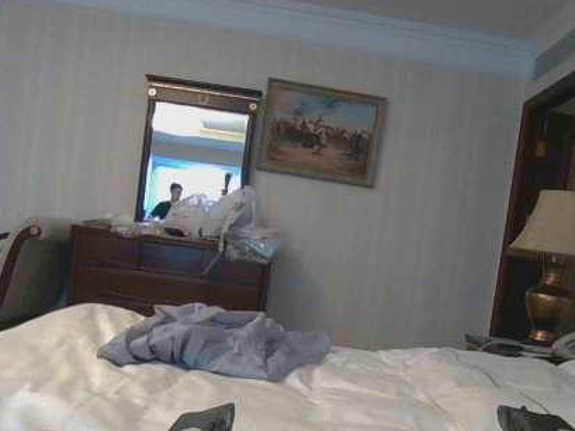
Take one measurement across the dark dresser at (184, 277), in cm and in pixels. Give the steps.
Physical span ≈ 113.2 cm
Edge pixels: (72, 264), (266, 287)
Apparent span = √((266 - 72)² + (287 - 264)²) = 195 px
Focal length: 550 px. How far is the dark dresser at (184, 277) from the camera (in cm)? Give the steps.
Depth = focal length × physical span / apparent span = 550 × 113.2 / 195 = 319.3 cm
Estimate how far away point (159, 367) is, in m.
1.186
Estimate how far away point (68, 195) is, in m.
3.627
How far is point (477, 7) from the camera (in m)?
3.372
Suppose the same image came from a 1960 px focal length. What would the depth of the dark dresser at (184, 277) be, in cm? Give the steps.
Depth = focal length × physical span / apparent span = 1960 × 113.2 / 195 = 1137.8 cm
